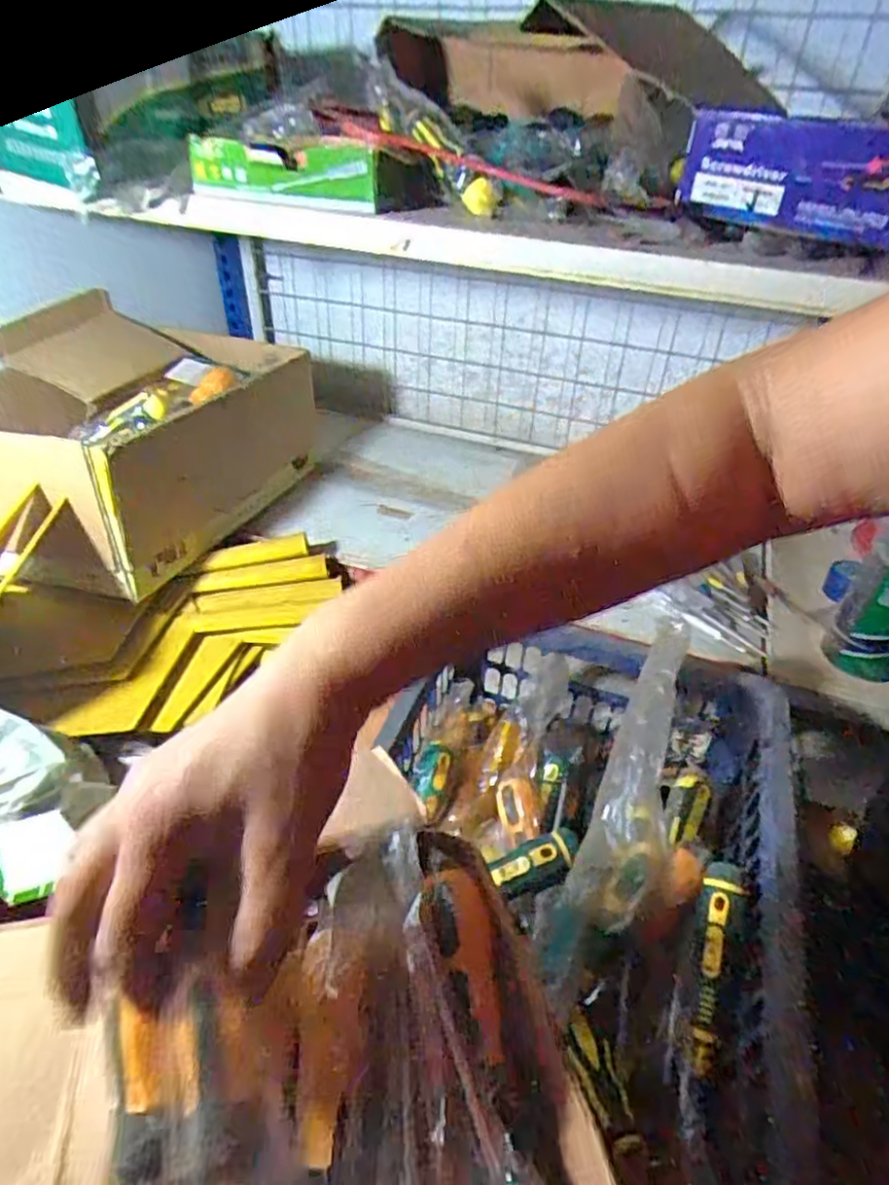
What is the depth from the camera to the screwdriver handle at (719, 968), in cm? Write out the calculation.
Edges: (728, 863), (697, 1078)
Physical size parallel to the image plane ≈ 14.9 cm
Size in the image = √((728 − 697)² + (1078 − 863)²) = 217 px
Focal length ≈ 660 px
Distance from the camera = focal length × physical size ÷ size in the image = 660 × 14.9 ÷ 217 = 45.3 cm
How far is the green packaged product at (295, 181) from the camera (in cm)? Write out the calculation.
Edges: (188, 157), (377, 180)
Physical size parallel to the image plane ≈ 16.4 cm
Size in the image = √((377 − 188)² + (180 − 157)²) = 190 px
Distance from the camera = focal length × physical size ÷ size in the image = 660 × 16.4 ÷ 190 = 57.0 cm
